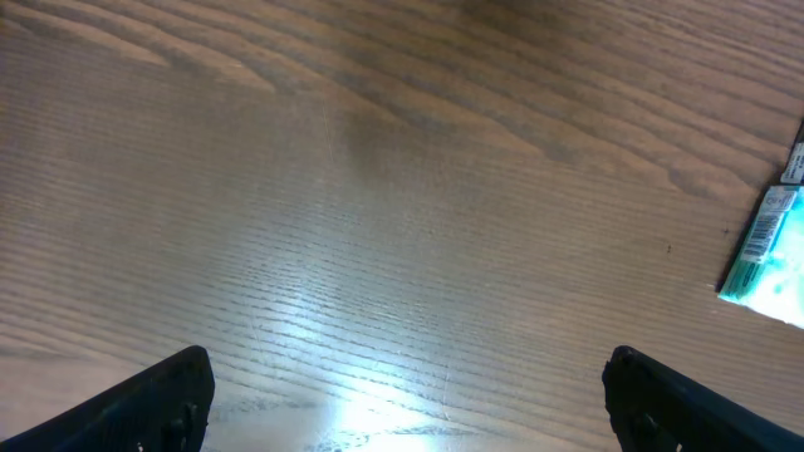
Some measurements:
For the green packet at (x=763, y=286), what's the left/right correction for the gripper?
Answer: The left-right offset of the green packet at (x=763, y=286) with respect to the end effector is 20.8 centimeters right.
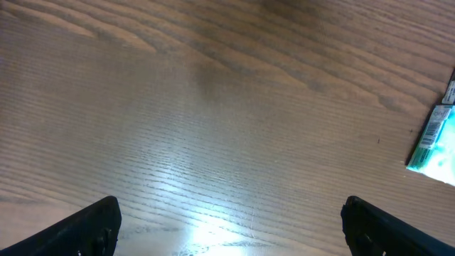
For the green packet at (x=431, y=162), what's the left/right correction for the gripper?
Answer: The left-right offset of the green packet at (x=431, y=162) with respect to the end effector is 20.8 centimeters right.
